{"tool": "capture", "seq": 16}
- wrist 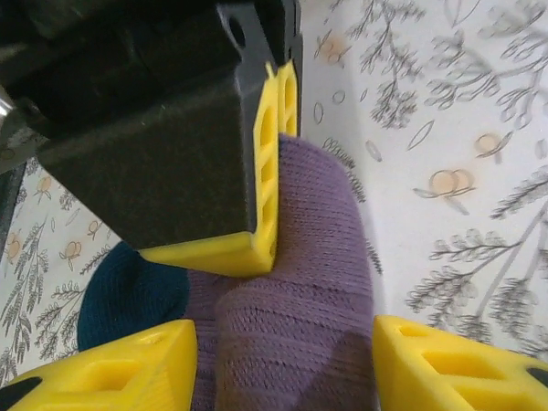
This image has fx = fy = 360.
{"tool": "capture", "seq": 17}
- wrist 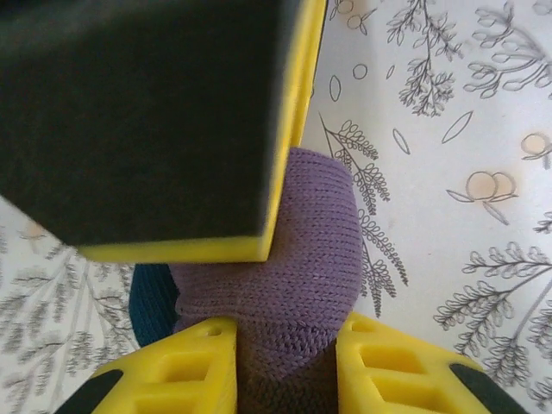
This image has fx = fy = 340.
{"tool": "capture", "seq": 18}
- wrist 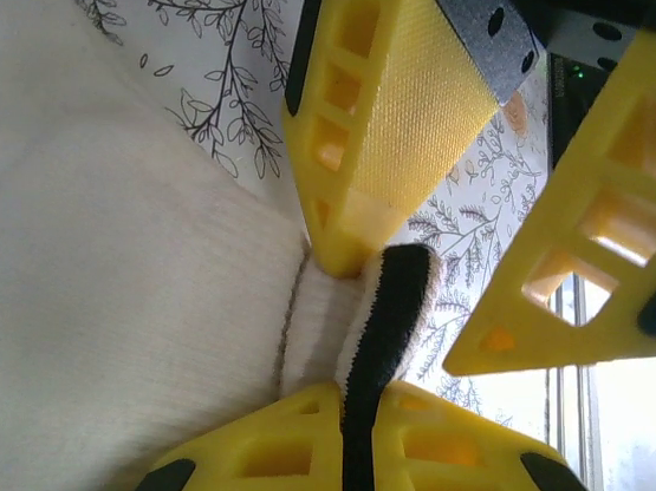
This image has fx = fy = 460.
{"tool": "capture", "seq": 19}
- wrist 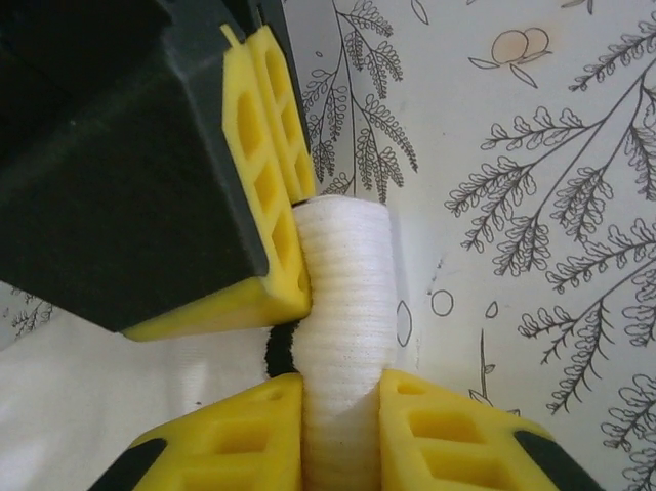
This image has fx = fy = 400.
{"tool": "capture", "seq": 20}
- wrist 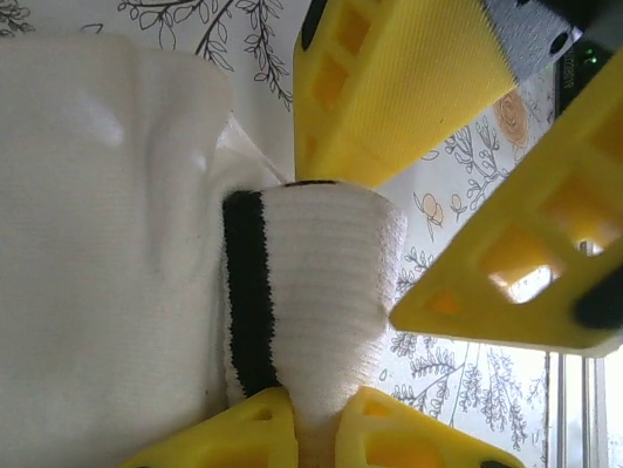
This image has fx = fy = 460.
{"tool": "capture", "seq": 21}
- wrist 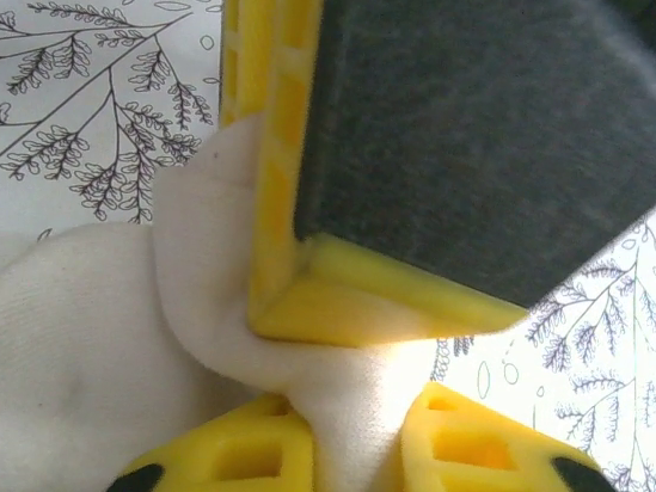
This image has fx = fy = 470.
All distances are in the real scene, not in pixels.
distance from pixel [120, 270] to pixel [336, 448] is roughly 5 cm
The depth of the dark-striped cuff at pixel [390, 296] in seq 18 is 9 cm.
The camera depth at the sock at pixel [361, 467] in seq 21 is 7 cm.
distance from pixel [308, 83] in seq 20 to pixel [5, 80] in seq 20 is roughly 6 cm
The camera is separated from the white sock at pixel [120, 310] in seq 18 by 8 cm.
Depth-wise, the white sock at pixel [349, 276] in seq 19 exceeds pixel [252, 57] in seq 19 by 2 cm.
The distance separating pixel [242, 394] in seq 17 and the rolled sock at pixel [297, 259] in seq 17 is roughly 4 cm.
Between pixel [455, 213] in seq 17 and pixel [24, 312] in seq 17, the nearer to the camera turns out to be pixel [455, 213] in seq 17.
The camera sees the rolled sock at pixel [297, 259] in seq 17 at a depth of 8 cm.
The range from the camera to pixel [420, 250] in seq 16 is 12 cm.
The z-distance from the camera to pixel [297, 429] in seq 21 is 7 cm.
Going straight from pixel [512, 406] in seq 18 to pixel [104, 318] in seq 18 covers 16 cm.
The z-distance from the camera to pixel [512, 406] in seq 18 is 19 cm.
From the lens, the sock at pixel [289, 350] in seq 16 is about 9 cm away.
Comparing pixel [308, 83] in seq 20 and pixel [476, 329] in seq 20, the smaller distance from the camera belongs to pixel [476, 329] in seq 20.
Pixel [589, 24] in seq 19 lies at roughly 10 cm from the camera.
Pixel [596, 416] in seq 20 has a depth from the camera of 25 cm.
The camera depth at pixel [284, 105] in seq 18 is 10 cm.
